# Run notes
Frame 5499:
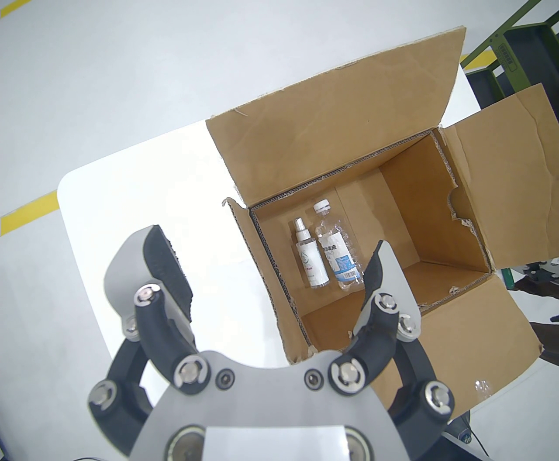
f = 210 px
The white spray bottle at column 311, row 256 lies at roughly 0.399 m from the camera.
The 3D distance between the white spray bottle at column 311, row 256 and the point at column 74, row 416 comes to 1.640 m.
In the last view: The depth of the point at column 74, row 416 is 1.016 m.
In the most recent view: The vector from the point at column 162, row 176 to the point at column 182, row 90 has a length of 0.936 m.
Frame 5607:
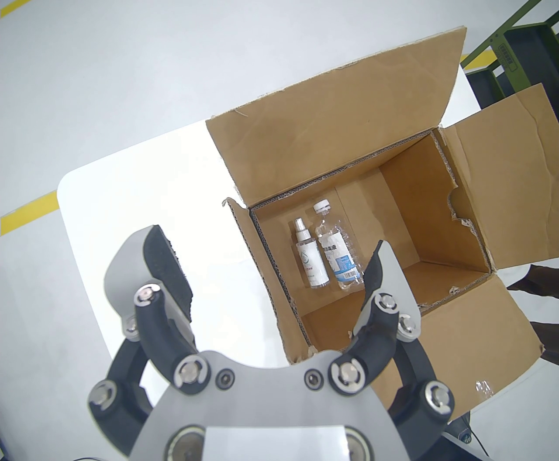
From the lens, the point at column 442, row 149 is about 0.292 m away.
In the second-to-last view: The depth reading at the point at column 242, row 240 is 0.440 m.
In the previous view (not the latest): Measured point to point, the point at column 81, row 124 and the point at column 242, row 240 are 1.290 m apart.
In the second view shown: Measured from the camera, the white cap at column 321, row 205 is 0.398 m away.
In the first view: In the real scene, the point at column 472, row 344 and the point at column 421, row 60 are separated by 0.354 m, point to point.
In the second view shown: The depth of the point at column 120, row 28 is 1.061 m.
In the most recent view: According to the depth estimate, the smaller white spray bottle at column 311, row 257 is 0.400 m from the camera.
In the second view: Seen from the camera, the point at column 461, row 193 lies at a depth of 0.295 m.
